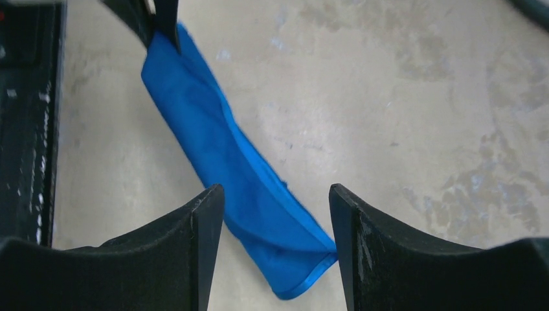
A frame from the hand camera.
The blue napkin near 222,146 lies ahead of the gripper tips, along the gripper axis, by 3 inches.
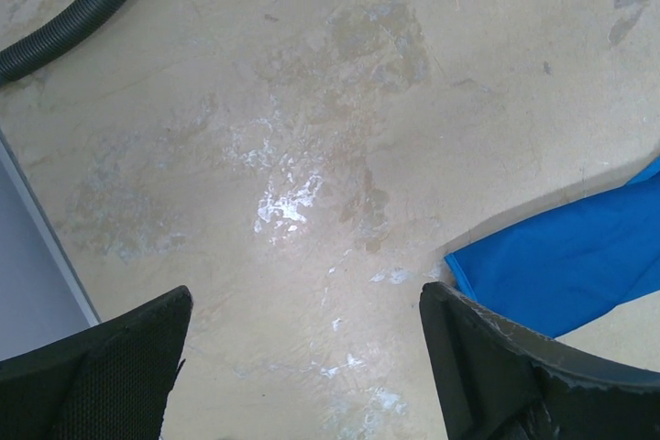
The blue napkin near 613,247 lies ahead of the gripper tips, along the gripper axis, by 4 inches.
